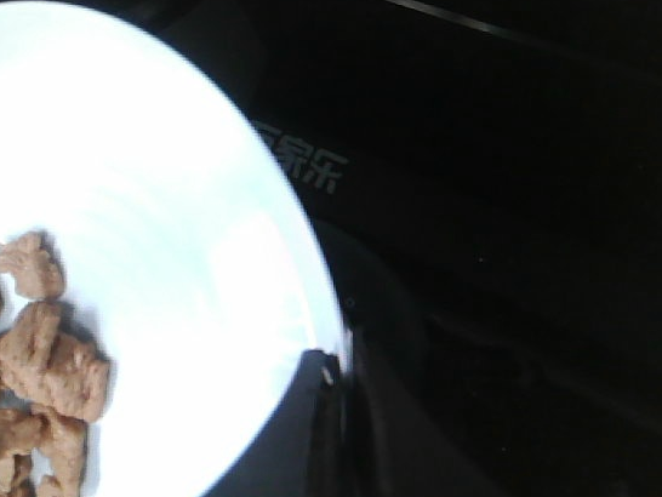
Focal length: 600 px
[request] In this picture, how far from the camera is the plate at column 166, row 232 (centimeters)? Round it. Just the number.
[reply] 15
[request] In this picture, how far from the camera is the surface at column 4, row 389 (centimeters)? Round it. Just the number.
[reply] 16
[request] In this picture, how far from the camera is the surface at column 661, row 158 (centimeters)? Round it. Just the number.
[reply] 20
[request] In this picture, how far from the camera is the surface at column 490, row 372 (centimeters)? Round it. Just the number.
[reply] 20
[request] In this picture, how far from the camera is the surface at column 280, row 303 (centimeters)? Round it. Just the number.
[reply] 13
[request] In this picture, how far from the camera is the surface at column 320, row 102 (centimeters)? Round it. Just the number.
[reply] 23
